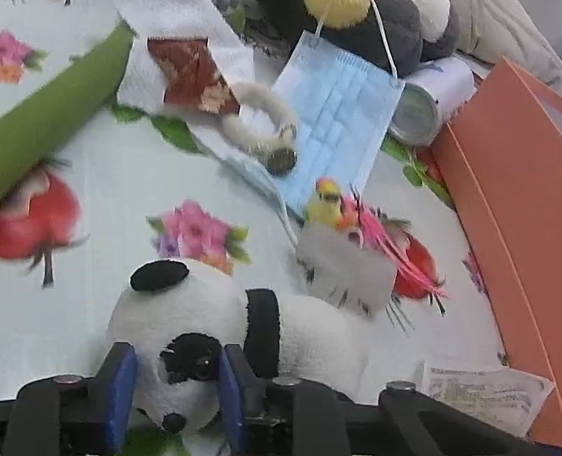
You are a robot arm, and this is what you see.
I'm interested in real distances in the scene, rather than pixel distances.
Input: Checking: how far is the point at (81, 38) from the point at (339, 28)? Reply in plain English.
Output: The point at (81, 38) and the point at (339, 28) sit about 209 millimetres from each other.
Input: How much distance lies between the point at (555, 81) and the point at (306, 78), point to point? Reply in plain English.
Output: Straight-line distance, the point at (555, 81) to the point at (306, 78): 806 millimetres.
Input: i need the depth for the point at (316, 77)
Reply in plain English.
Output: The camera's distance to the point at (316, 77) comes out to 410 millimetres.
